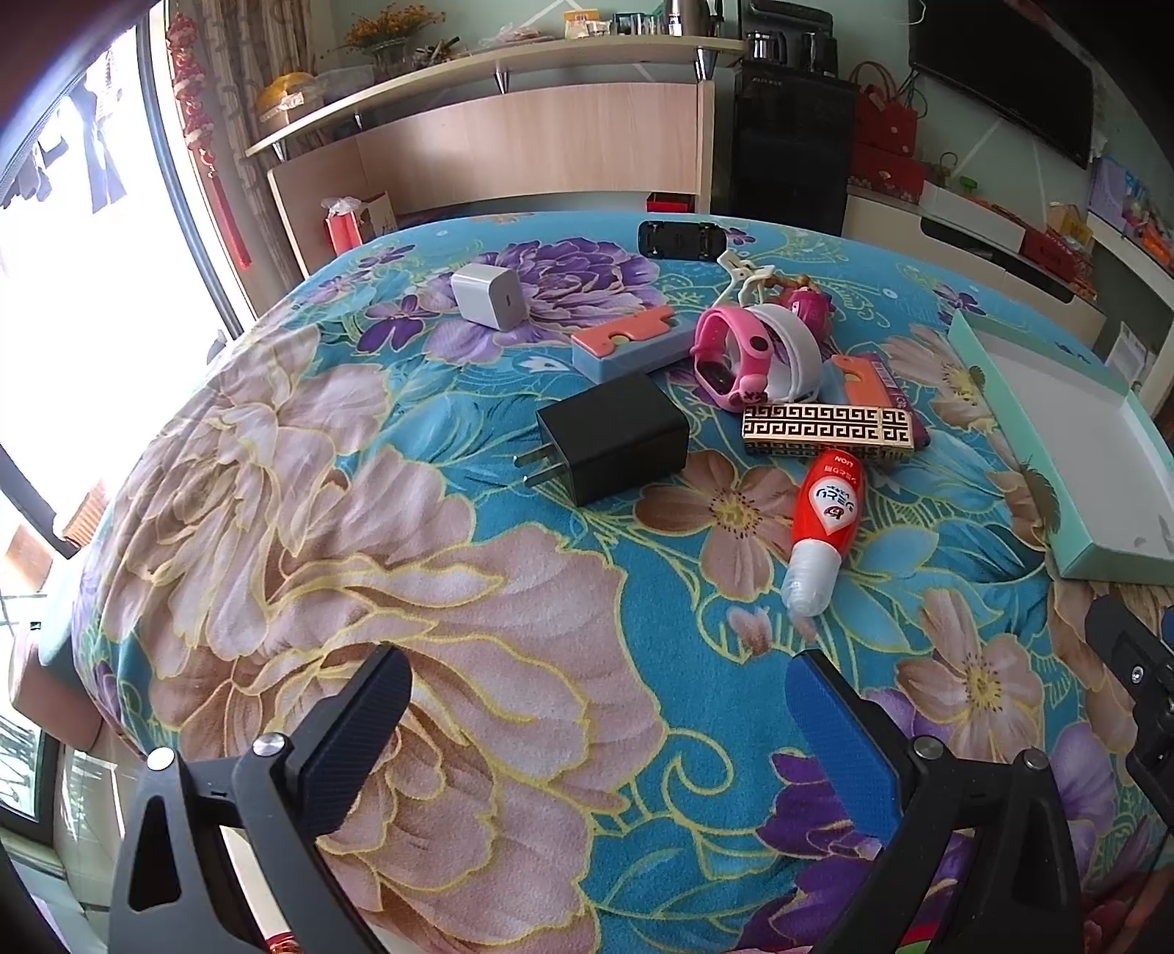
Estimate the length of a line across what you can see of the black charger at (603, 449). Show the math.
Physical size ≈ 4.4 cm
Endpoints: (583, 392), (618, 492)
Size in pixels = √((618 − 583)² + (492 − 392)²) = 106 px
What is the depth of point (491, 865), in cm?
10.6
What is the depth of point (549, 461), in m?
0.194
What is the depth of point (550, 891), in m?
0.100
